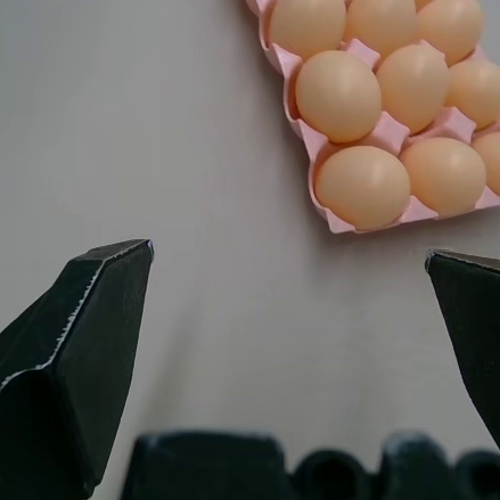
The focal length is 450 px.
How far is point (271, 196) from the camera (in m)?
0.240
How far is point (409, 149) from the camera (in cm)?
22.6
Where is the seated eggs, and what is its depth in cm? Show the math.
Pixel: (341, 97)
Opposite edges: (305, 62), (371, 128)
Apparent size = sqrt((371 - 305)**2 + (128 - 62)**2) = 93 px
Real size ~ 4.6 cm
Distance from the camera = focal length * real size / apparent size = 450 * 4.6 / 93 = 22.3 cm
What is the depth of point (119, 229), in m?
0.216
